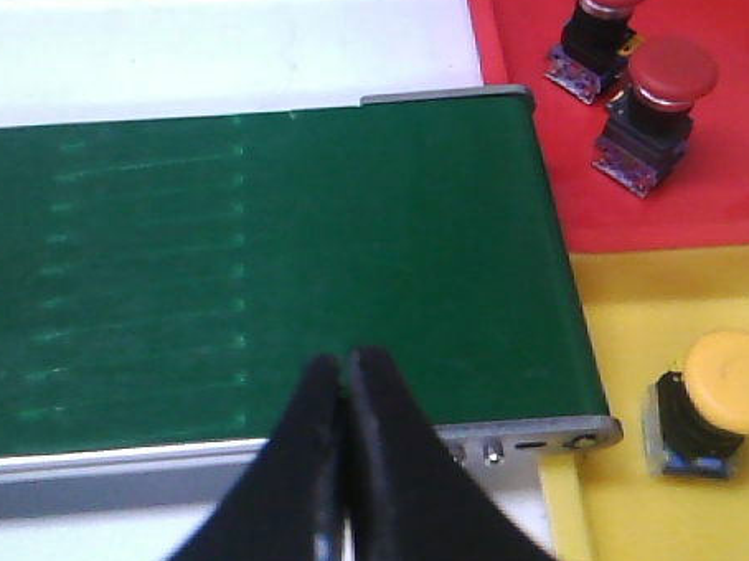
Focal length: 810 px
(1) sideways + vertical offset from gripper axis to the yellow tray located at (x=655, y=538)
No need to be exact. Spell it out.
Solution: Twelve centimetres to the right and seventeen centimetres down.
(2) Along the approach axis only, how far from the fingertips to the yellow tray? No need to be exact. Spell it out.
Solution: Sixteen centimetres.
